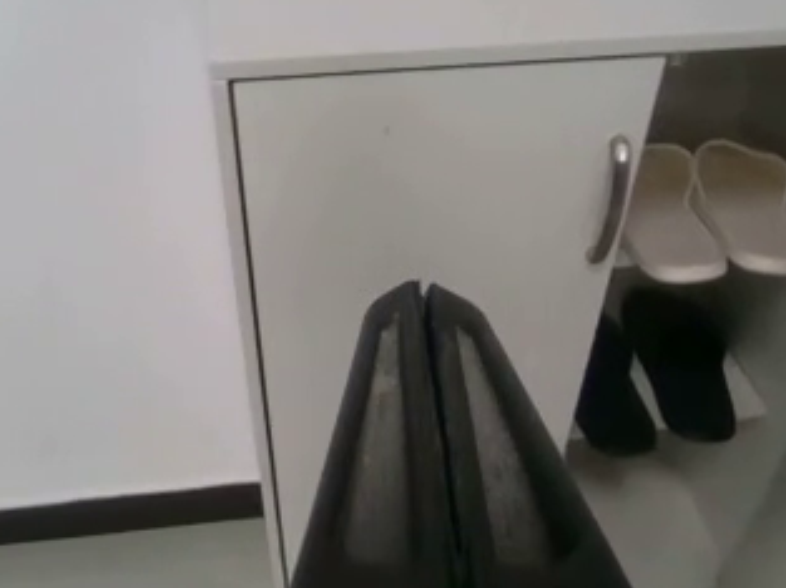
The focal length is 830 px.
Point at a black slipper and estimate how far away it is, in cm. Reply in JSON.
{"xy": [674, 335], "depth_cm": 82.7}
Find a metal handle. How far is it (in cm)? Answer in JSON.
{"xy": [601, 250], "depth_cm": 51.0}
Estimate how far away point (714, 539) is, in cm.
89.4
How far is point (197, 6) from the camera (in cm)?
63.8
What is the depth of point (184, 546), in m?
1.030
